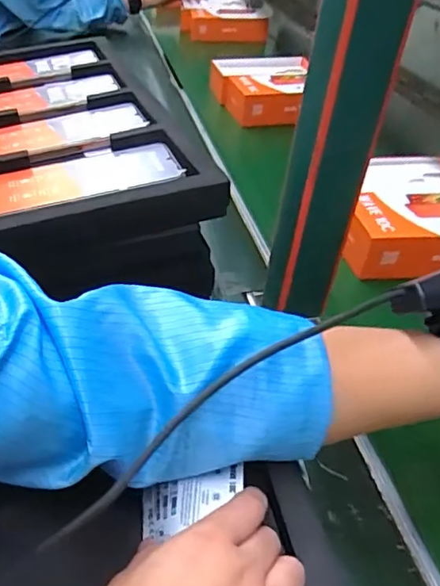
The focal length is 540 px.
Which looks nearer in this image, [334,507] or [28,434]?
[28,434]

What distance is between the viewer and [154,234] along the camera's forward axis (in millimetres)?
444

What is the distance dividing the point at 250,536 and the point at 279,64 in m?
0.964

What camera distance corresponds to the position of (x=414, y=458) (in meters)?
0.541

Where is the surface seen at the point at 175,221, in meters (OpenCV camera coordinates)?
(-0.039, -0.059, 0.448)

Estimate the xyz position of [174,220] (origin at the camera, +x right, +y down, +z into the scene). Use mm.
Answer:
(-40, -60, 447)

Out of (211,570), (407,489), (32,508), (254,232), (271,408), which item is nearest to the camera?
(211,570)

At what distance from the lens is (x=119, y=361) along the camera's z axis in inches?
11.38

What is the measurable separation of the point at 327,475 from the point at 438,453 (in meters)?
0.156

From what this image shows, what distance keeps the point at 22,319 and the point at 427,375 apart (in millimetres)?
227

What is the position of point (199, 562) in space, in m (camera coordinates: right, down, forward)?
(-0.011, 0.123, 0.248)

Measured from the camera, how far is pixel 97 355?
0.910 feet

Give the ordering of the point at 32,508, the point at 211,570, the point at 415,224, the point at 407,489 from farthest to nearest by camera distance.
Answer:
1. the point at 415,224
2. the point at 407,489
3. the point at 32,508
4. the point at 211,570

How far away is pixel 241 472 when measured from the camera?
337 mm

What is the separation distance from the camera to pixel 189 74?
1473 millimetres

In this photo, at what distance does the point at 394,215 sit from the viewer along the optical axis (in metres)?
0.641

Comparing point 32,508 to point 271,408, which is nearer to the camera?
point 271,408

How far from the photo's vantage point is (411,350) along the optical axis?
329 mm

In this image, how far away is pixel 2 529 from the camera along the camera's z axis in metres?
0.330

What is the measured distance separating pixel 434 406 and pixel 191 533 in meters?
0.163

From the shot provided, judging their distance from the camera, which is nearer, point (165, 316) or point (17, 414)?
point (17, 414)

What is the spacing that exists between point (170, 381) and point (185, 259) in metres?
0.205

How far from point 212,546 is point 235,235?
504 millimetres
